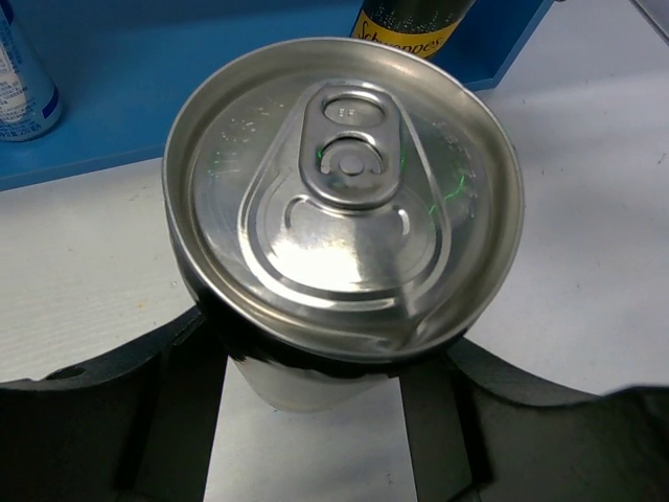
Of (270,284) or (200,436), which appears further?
(200,436)

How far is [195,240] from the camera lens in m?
0.083

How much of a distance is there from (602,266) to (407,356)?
0.297 metres

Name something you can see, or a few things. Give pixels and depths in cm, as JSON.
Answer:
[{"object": "can", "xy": [345, 209], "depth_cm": 8.7}]

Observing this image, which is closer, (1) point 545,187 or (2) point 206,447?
(2) point 206,447

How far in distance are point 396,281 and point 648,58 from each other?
1.695ft

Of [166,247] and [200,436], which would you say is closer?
[200,436]

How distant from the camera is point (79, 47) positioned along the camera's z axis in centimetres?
29.4

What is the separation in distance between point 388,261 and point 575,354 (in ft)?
0.821

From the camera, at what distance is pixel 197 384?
10.6cm

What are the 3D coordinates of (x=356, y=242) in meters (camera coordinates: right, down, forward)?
(0.005, -0.002, 0.084)

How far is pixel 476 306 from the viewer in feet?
0.272

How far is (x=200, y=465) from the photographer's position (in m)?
0.110

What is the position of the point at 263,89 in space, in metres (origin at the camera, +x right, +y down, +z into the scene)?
(-0.018, -0.042, 0.104)

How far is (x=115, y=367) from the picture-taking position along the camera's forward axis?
7.9 centimetres

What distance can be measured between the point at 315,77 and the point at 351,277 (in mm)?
59

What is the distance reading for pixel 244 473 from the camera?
211 mm

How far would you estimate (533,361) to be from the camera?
0.264 metres
